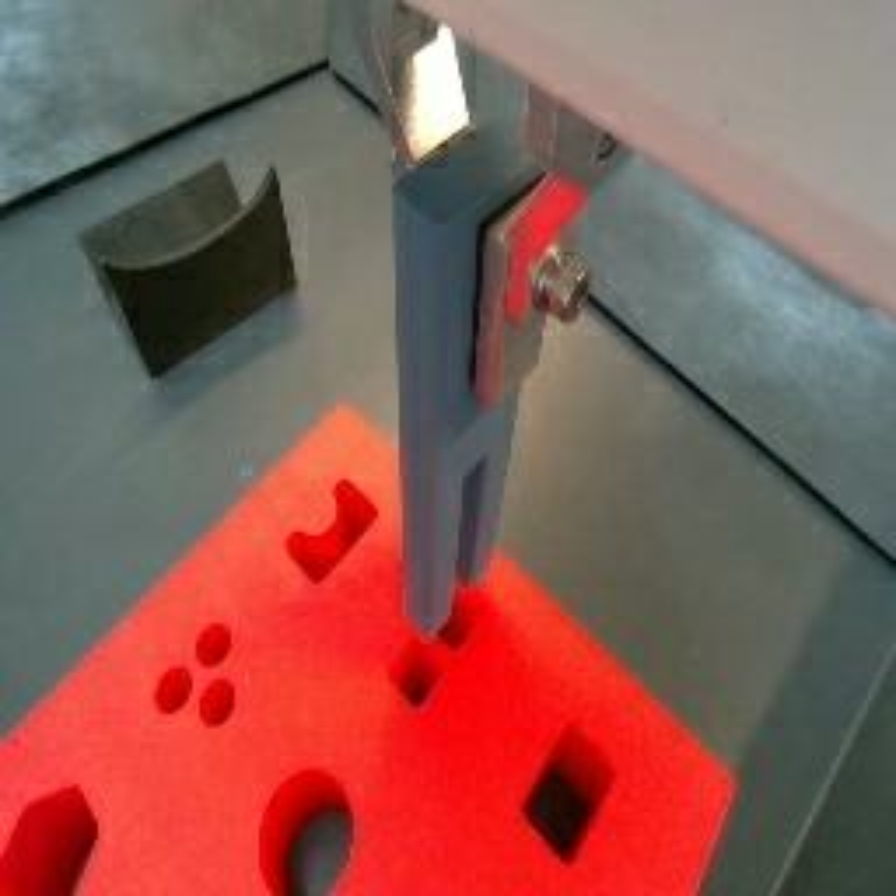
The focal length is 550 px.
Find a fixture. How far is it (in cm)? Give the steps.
Position in the image: (197, 267)
Opposite edges: (116, 306), (286, 217)
Size in pixels = √((286 - 116)² + (306 - 217)²) = 192 px
Real size ≈ 12.2 cm
Distance = focal length · real size / size in pixels = 550 · 12.2 / 192 = 34.9 cm
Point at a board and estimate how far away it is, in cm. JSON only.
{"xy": [386, 754], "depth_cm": 21.8}
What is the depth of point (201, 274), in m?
0.371
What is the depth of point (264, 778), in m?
0.214
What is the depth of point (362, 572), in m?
0.257
